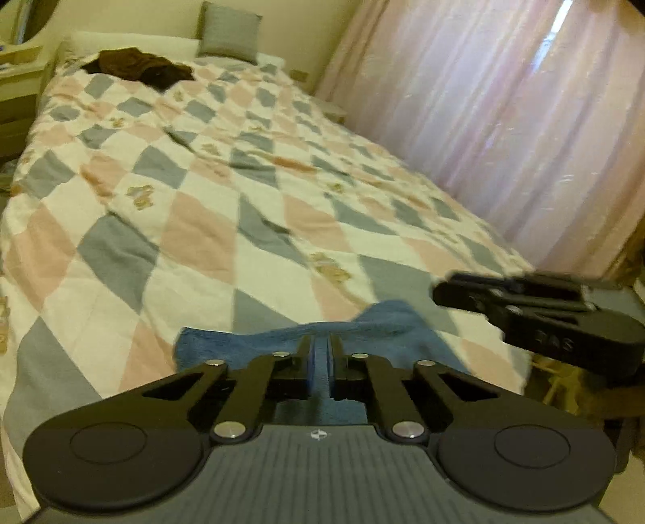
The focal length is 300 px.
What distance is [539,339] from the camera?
11.8 centimetres

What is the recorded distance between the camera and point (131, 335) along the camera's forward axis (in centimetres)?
28.5

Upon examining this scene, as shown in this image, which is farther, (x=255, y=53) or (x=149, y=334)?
(x=255, y=53)

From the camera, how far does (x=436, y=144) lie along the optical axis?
1737 millimetres

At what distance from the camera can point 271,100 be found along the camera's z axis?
125.7 cm

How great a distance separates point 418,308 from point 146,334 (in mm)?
403

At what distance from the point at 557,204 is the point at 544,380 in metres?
1.115

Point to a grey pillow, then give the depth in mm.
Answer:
(229,32), 1348 mm

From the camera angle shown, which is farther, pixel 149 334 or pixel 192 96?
pixel 192 96

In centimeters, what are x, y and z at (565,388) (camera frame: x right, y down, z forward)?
(169.9, 79.7, 143.3)

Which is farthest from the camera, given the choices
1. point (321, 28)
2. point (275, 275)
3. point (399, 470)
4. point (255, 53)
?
point (321, 28)

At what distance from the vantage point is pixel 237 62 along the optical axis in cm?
144.5

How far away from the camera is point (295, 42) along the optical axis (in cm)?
181.1

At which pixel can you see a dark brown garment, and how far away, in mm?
(141, 67), 795 mm

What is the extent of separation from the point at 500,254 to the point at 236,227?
0.931m

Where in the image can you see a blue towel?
(250,346)

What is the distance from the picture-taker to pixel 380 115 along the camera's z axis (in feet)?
6.414

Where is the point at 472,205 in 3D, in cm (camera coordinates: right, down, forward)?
(95.5, -42.0, 167.6)

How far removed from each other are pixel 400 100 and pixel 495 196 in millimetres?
931

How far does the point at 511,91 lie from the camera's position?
1.272m
